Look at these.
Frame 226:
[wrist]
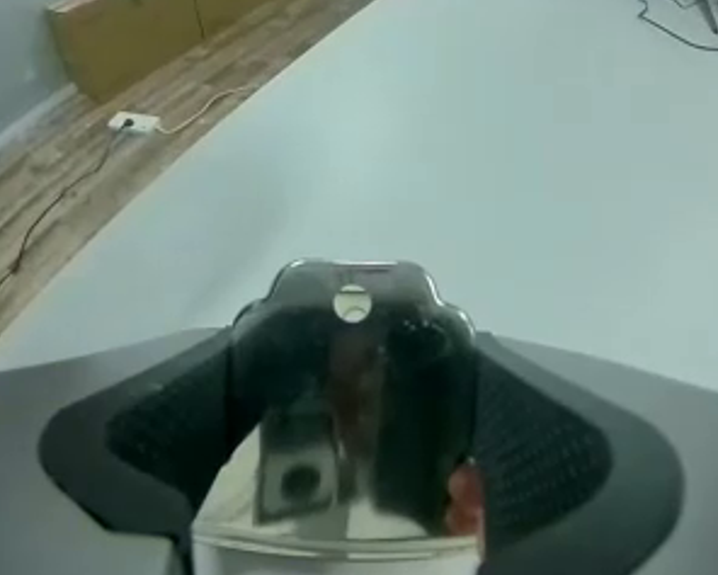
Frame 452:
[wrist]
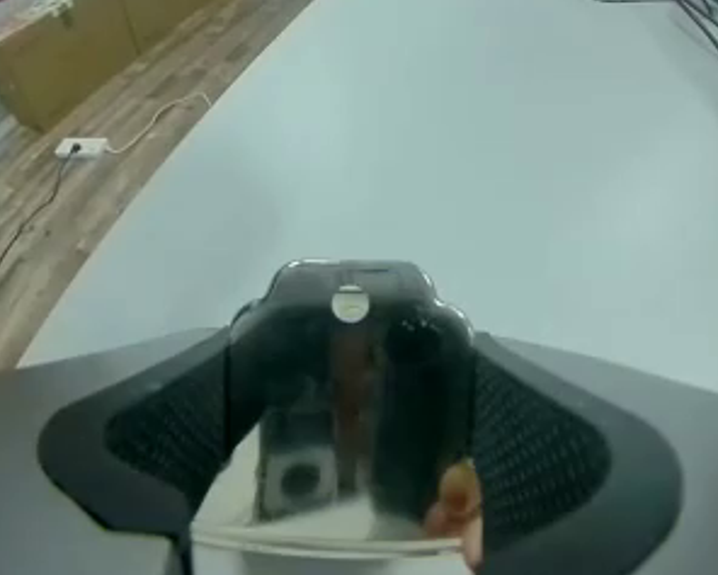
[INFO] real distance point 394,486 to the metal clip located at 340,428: 2.6 cm
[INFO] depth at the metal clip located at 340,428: 10.9 cm
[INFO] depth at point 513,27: 26.0 cm
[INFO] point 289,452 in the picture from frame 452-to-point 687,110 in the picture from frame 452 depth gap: 10.2 cm
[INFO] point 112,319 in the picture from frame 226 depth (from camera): 13.3 cm
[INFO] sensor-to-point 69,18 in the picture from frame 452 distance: 104.5 cm
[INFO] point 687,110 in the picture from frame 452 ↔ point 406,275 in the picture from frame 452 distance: 29.8 cm
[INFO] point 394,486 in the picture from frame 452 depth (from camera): 11.4 cm
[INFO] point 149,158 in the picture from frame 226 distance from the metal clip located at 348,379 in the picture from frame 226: 141.9 cm
